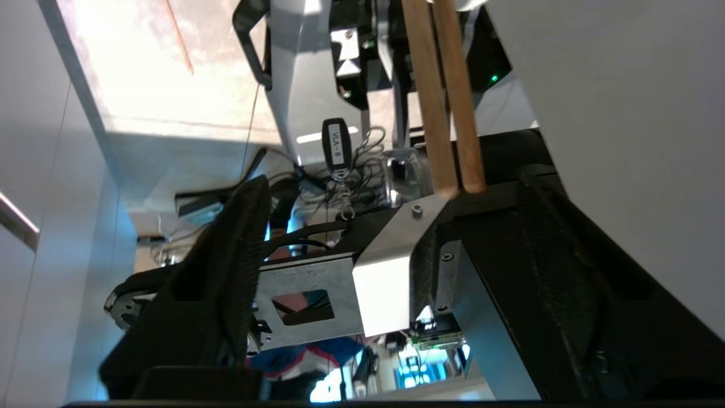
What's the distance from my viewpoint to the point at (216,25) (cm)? That's 82.0 cm.
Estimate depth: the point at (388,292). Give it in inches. It's about 13.6 in away.
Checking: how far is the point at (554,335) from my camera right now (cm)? It's 25.3 cm away.
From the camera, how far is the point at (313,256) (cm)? The camera is 31.8 cm from the point at (313,256).
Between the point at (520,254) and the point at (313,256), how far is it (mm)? My estimate is 171 mm.
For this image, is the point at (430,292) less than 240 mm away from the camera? no
